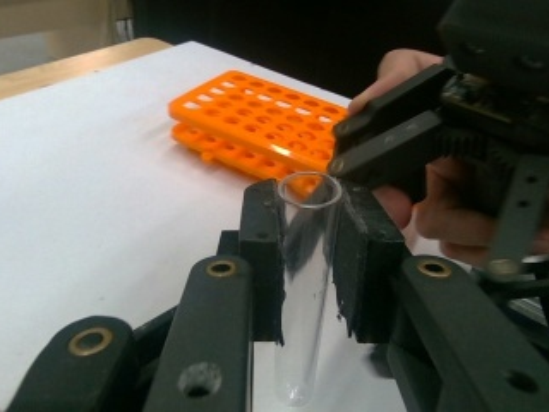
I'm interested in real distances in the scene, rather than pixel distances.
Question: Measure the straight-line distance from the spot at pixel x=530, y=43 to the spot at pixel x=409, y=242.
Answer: They're about 9.5 in apart.

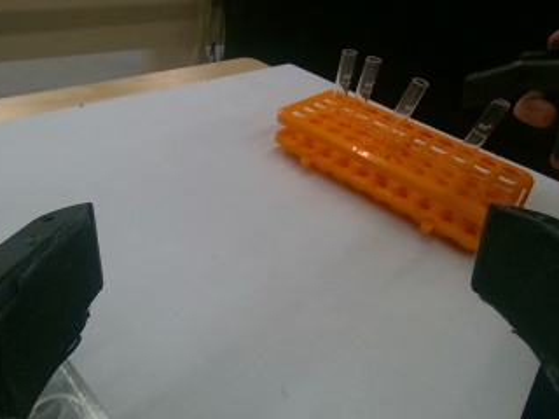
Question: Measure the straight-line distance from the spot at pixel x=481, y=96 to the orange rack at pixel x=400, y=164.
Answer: They're about 3.4 in apart.

